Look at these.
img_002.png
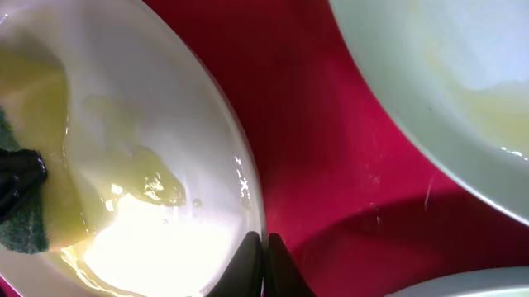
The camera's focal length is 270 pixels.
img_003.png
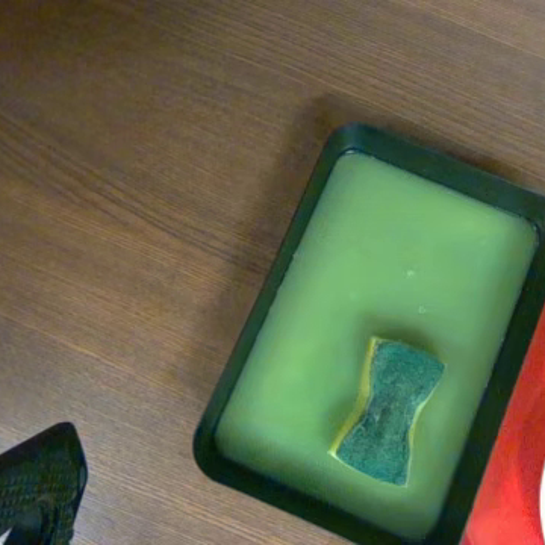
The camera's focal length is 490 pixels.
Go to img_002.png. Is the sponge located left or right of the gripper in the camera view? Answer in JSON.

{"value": "left"}

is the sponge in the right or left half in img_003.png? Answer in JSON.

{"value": "right"}

